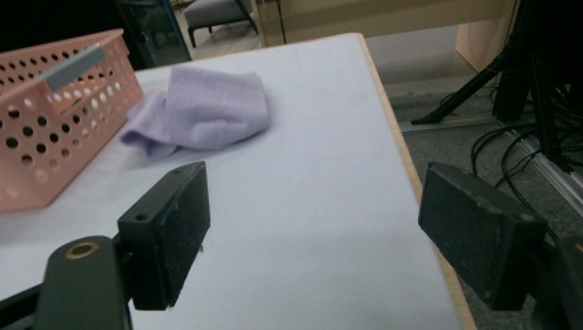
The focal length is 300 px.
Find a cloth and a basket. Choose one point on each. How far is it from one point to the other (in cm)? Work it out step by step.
Cloth: pixel (208, 112), depth ≈ 24.8 cm
Basket: pixel (48, 116), depth ≈ 23.6 cm
Difference in the image plane ≈ 12.4 cm
Depth difference = 24.8 - 23.6 = 1.2 cm
Total distance = sqrt(difference in the image plane^2 + depth difference^2) = sqrt(12.4^2 + 1.2^2) = 12.5 cm
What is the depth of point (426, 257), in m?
0.141
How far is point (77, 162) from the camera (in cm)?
26.2
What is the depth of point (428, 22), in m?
1.419
